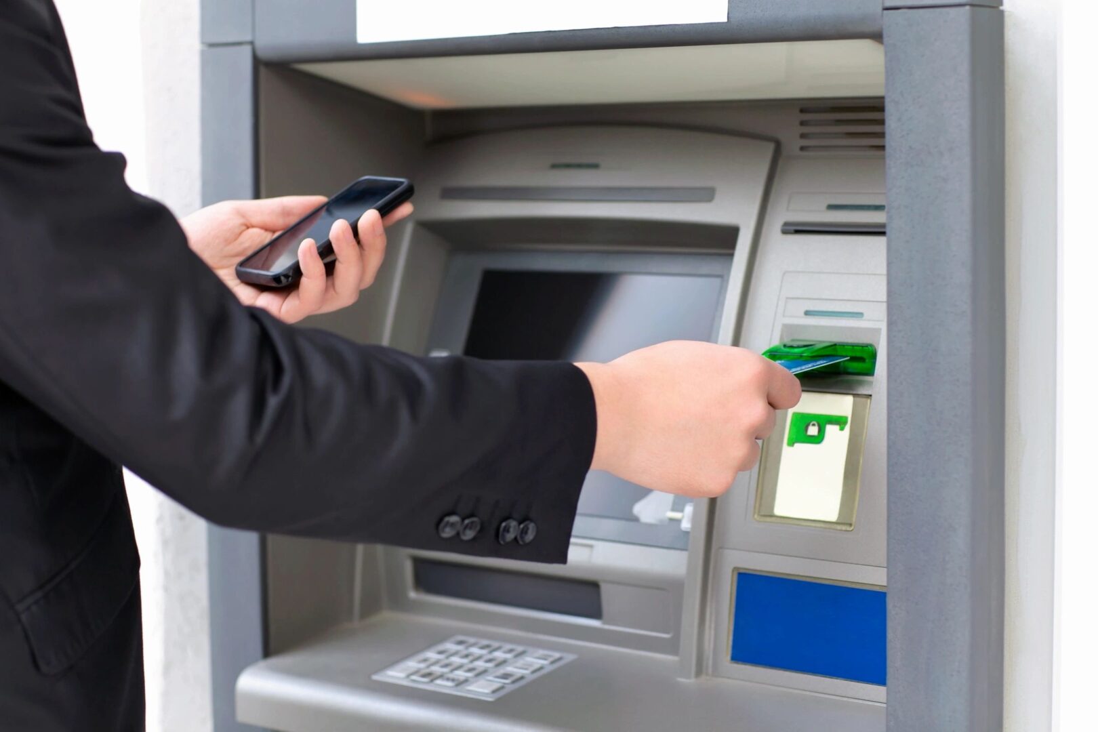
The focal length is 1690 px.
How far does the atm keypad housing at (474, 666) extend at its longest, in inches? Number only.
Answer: 5.9
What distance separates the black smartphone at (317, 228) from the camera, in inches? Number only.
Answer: 46.3
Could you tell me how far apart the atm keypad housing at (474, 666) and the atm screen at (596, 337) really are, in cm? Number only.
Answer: 27.5
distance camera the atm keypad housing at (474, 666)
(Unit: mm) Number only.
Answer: 1249
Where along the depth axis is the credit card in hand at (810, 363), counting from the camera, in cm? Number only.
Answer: 116.1
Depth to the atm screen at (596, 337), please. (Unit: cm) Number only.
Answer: 133.3
